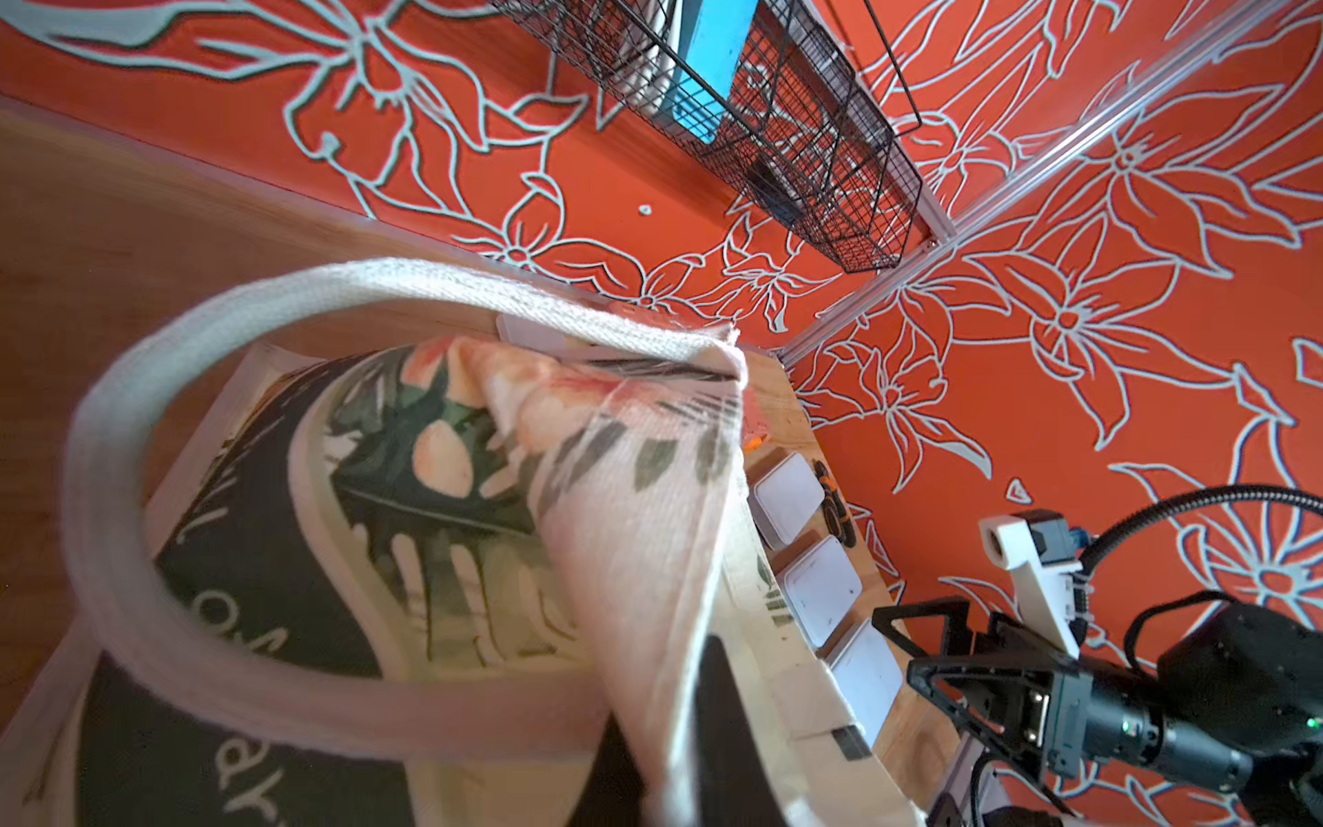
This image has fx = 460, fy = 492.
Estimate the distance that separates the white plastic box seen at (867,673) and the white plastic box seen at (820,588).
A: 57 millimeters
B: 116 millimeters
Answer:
B
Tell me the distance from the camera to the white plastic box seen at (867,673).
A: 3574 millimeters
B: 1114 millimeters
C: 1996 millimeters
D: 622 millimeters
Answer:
D
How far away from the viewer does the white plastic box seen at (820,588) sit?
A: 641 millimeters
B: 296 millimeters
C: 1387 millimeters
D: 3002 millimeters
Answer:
A
